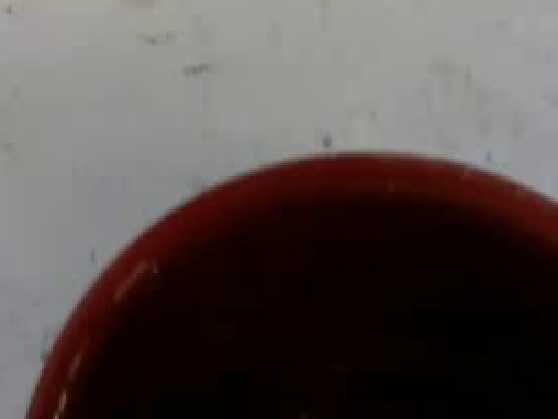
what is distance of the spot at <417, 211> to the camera ~187 mm.
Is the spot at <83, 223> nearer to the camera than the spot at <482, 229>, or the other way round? The spot at <482, 229>.
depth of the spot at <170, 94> ~283 mm.
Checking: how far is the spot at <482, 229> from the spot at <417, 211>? ~10 mm.
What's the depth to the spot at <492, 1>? ~277 mm.
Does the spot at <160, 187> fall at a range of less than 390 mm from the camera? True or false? True.
